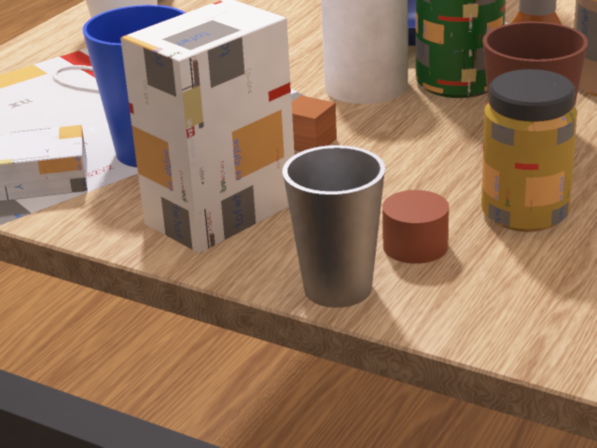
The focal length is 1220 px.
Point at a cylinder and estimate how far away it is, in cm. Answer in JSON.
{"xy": [415, 226], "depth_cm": 85.8}
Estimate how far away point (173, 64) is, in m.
0.83
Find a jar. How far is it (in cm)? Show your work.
Pixel: (528, 149)
Edge pixels: (526, 231), (532, 69)
Span in the image = √((532 − 526)² + (231 − 69)²) = 162 px
True span ≈ 11.8 cm
Distance from the camera = focal length × true span / span in the image = 1220 × 11.8 / 162 = 88.9 cm
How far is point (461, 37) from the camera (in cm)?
107.2
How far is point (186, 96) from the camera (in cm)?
83.6
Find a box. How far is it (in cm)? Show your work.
Pixel: (211, 120)
Edge pixels: (201, 7), (230, 236)
Span in the image = √((230 − 201)² + (236 − 7)²) = 231 px
True span ≈ 17.0 cm
Distance from the camera = focal length × true span / span in the image = 1220 × 17.0 / 231 = 89.8 cm
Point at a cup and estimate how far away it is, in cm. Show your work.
Pixel: (335, 220)
Edge pixels: (333, 146), (333, 307)
Span in the image = 307 − 146 = 161 px
True span ≈ 10.9 cm
Distance from the camera = focal length × true span / span in the image = 1220 × 10.9 / 161 = 82.6 cm
